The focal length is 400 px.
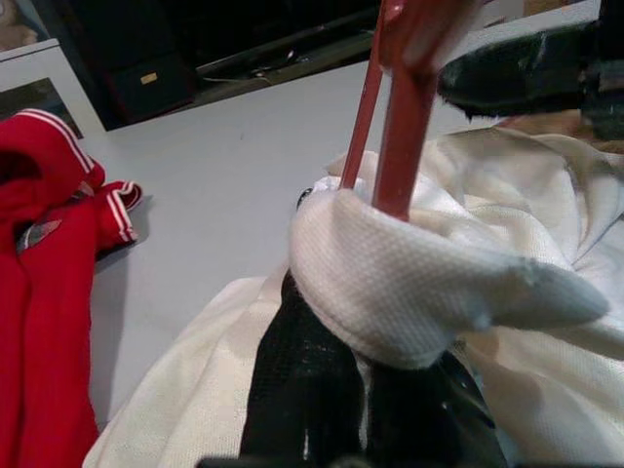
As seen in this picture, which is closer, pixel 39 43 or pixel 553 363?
pixel 553 363

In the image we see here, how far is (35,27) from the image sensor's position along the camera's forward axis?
988 millimetres

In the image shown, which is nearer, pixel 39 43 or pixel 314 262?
pixel 314 262

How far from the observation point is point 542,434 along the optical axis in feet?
0.31

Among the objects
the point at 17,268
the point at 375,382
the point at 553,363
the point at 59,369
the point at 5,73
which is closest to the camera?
the point at 375,382

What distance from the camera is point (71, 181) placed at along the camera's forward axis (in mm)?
304

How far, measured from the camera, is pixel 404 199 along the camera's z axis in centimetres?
5.8

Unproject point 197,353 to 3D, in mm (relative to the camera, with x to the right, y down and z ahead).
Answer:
(-46, 45, 153)

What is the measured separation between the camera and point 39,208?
0.972 feet

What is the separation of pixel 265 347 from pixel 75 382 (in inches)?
6.96

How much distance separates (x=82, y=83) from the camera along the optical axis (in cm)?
106.7

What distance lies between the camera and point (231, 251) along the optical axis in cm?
28.9

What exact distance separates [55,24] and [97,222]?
1010 millimetres

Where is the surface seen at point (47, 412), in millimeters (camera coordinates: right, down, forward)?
(-121, 78, 177)

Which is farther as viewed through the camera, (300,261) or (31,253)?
(31,253)

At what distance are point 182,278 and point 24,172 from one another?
0.15 metres

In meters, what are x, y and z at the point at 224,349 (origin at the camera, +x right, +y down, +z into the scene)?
(-0.026, 0.033, 0.116)

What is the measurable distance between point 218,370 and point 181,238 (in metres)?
0.23

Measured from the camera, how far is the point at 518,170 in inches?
7.14

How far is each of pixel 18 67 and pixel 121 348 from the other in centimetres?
106.2

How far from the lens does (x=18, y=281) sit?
257mm

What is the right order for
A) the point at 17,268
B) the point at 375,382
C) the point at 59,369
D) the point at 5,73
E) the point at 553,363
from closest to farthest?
the point at 375,382, the point at 553,363, the point at 59,369, the point at 17,268, the point at 5,73

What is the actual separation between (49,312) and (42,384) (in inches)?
1.96
